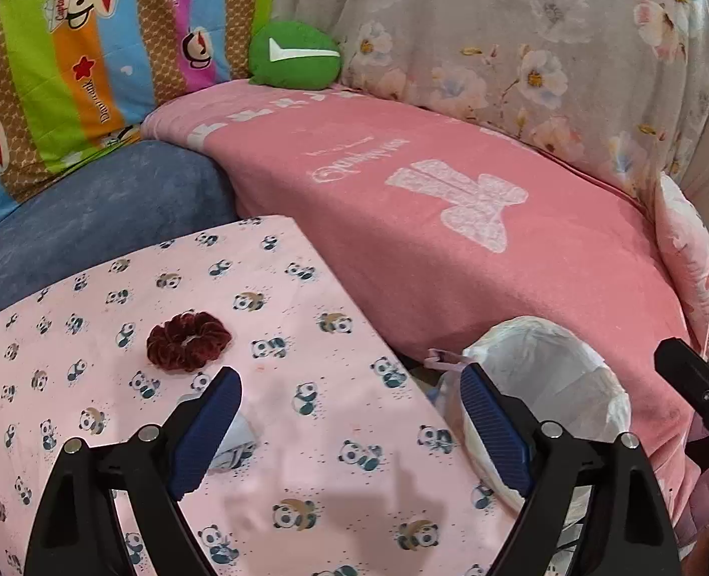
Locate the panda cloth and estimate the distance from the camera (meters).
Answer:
(295, 457), 0.223 meters

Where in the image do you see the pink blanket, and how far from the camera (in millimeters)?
(470,236), 391 millimeters

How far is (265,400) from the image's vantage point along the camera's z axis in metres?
0.255

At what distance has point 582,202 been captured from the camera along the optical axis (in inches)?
21.75

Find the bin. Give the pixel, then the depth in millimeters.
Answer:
[570,376], 331 millimeters

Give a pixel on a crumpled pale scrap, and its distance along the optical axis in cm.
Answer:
(235,439), 19.6 cm

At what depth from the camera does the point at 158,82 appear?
0.616 metres

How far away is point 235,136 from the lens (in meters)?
0.556

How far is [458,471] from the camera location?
0.736 feet

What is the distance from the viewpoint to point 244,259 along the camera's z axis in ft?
1.228

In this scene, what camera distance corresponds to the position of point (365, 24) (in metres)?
0.754

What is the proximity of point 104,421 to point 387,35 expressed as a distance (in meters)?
1.150

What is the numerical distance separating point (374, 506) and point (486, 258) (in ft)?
1.023

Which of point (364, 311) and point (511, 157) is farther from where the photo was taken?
point (511, 157)

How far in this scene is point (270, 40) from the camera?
798 mm

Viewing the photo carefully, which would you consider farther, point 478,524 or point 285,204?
point 285,204

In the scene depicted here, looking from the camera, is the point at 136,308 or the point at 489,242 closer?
the point at 136,308

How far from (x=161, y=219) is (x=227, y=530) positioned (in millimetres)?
578

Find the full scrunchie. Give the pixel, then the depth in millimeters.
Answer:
(188, 341), 266 millimeters

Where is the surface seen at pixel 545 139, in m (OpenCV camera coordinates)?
(0.573, -0.439, 0.714)

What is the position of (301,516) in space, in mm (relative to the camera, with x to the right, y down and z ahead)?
(-41, 178, 189)

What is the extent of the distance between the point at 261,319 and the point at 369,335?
4.55 inches
